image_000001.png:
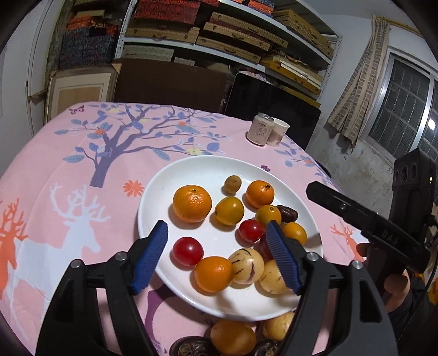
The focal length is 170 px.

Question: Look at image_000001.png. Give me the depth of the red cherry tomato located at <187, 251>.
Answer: 14.9 cm

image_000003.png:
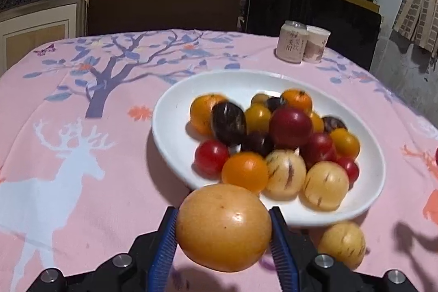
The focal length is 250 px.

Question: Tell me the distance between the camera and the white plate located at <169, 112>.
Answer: 26.5 cm

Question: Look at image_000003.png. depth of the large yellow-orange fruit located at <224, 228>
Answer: 9.8 cm

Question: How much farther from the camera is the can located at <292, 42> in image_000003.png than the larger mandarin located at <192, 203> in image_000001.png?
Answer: 32.1 cm

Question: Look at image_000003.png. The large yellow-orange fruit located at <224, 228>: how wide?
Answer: 4.2 cm

